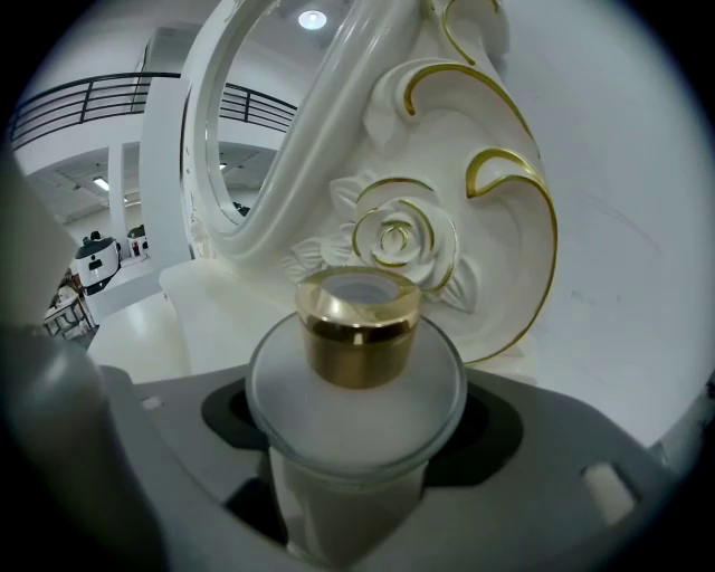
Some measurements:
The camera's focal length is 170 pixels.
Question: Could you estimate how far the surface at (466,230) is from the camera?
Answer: The z-distance from the camera to the surface at (466,230) is 8.0 cm.

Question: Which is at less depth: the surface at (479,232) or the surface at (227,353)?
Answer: Between the surface at (479,232) and the surface at (227,353), the lens is nearest to the surface at (479,232).

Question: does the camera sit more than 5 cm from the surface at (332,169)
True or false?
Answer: true

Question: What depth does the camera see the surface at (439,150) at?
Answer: The distance between the lens and the surface at (439,150) is 7.4 cm.

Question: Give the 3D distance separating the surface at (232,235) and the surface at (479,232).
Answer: The surface at (232,235) and the surface at (479,232) are 27.0 cm apart.

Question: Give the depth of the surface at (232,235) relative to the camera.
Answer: The distance from the camera to the surface at (232,235) is 19.8 cm.

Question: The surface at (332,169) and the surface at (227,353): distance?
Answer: The actual distance between the surface at (332,169) and the surface at (227,353) is close to 19.2 cm.

